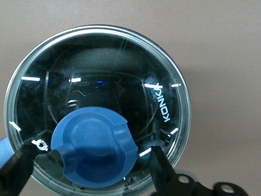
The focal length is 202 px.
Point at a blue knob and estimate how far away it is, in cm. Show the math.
Location: (91, 146)
Endpoints: (78, 109), (109, 185)
Size in the image = √((109 − 78)² + (185 − 109)²) = 82 px
True size ≈ 6.0 cm
Depth = focal length × true size / size in the image = 202 × 6.0 / 82 = 14.8 cm
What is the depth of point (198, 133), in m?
0.279
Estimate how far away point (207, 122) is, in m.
0.275
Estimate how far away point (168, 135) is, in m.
0.194
